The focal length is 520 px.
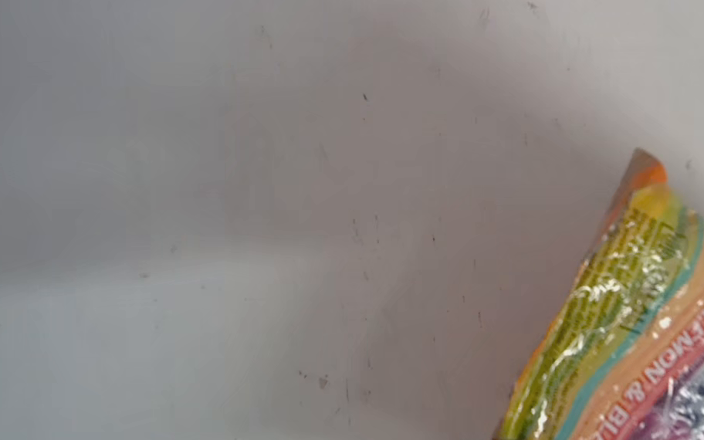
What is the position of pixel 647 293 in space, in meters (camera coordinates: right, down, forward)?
(0.072, 0.017, 0.117)

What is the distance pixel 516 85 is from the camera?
166 mm

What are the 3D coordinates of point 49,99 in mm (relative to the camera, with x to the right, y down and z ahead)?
(-85, -34, 174)

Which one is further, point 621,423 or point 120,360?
point 120,360

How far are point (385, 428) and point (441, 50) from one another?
116 millimetres

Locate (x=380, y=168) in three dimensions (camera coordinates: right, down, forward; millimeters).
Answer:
(11, -16, 170)

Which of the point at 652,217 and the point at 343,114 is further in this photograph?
the point at 343,114

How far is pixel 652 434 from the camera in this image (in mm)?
120

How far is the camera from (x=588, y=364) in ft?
0.39

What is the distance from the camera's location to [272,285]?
6.88 inches

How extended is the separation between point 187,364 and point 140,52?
90 millimetres

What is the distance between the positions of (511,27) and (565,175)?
5.1 cm

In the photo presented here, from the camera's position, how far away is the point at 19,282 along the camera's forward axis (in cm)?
17.9

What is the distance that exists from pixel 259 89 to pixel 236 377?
8.4 cm

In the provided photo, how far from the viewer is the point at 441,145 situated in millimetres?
168

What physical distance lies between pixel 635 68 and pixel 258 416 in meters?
0.17

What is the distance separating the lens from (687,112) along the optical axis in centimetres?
16.3

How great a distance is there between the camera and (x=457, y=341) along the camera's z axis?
172mm

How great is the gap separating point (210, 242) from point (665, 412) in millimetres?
136

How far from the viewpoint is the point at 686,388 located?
0.12m
